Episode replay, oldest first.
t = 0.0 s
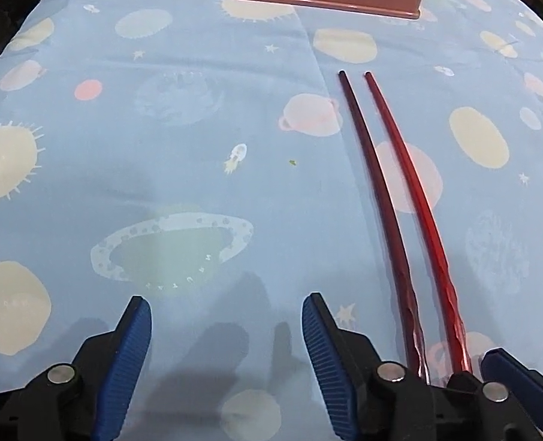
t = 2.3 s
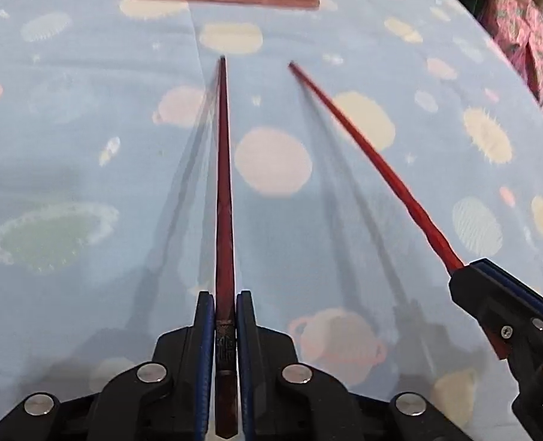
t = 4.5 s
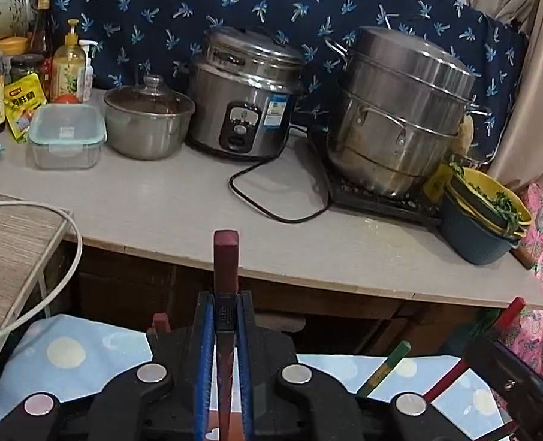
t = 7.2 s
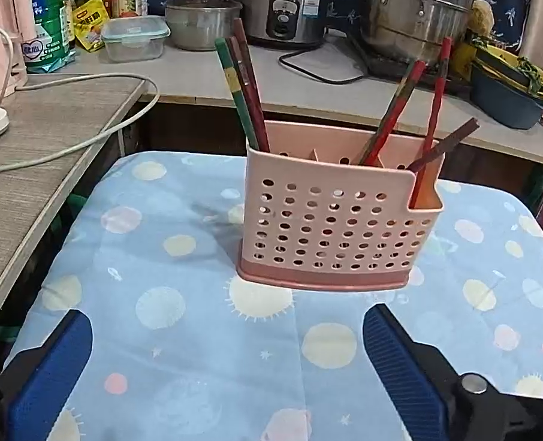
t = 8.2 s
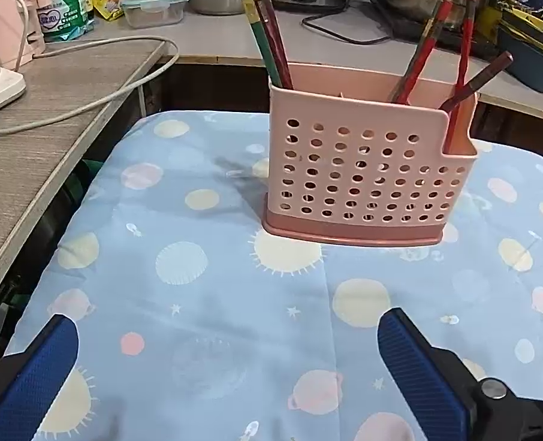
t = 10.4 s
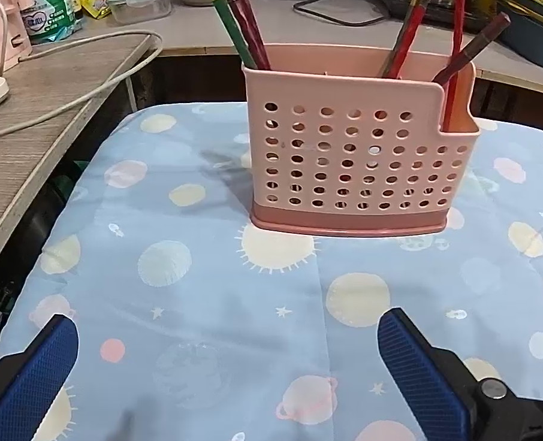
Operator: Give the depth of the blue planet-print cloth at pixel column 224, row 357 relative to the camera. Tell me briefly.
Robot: 24.2 cm or so.
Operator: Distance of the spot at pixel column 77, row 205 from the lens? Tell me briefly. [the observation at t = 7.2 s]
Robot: Somewhere near 40.8 cm.
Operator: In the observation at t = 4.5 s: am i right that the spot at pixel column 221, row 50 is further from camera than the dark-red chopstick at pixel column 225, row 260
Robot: Yes
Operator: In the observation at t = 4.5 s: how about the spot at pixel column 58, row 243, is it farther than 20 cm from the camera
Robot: Yes
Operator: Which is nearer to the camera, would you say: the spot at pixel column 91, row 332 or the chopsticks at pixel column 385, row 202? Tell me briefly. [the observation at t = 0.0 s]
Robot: Should be the spot at pixel column 91, row 332.
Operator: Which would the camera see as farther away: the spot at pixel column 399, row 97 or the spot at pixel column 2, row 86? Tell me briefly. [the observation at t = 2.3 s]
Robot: That would be the spot at pixel column 399, row 97.
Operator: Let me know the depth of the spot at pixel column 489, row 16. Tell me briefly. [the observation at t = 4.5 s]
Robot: 84.8 cm.
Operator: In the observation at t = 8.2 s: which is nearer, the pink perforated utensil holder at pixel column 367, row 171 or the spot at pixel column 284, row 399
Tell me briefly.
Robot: The spot at pixel column 284, row 399 is nearer.
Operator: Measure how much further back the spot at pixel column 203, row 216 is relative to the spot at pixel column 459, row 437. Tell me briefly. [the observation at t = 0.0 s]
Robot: The spot at pixel column 203, row 216 is farther by 10.3 cm.
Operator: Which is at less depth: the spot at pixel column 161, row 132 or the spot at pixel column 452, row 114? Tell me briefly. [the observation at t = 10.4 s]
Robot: Pretty sure it's the spot at pixel column 452, row 114.
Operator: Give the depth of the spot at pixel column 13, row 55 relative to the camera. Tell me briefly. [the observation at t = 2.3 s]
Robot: Looks like 21.0 cm.
